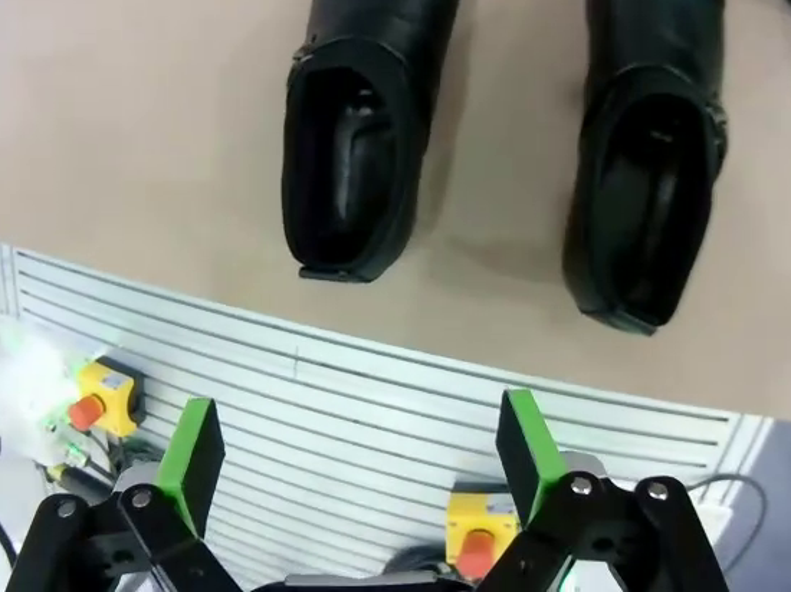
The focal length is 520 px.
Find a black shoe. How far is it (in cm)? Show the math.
Pixel: (363, 81)
Edges: (290, 71), (434, 100)
Span in the image = √((434 − 290)² + (100 − 71)²) = 147 px
Real span ≈ 7.3 cm
Distance = focal length × real span ÷ span in the image = 520 × 7.3 ÷ 147 = 25.8 cm
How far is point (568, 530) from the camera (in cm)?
8.1
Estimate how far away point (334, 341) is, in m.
0.537
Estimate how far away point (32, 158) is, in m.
0.431
